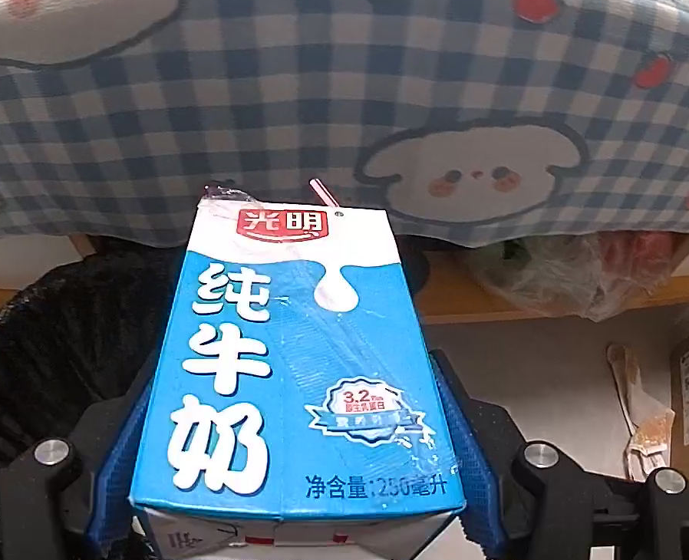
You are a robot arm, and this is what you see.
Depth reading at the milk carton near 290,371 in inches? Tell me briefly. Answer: Roughly 4.0 inches from the viewpoint.
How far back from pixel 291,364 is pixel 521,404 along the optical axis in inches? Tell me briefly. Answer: 16.9 inches, approximately.
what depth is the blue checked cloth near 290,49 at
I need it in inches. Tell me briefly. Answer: 6.8 inches from the camera.
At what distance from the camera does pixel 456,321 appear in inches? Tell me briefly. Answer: Estimated at 16.6 inches.
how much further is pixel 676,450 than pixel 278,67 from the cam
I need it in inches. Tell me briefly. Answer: Around 11.8 inches deeper.
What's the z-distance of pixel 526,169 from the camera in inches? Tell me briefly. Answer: Its depth is about 9.4 inches.
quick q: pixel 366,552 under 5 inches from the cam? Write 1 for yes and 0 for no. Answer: 1
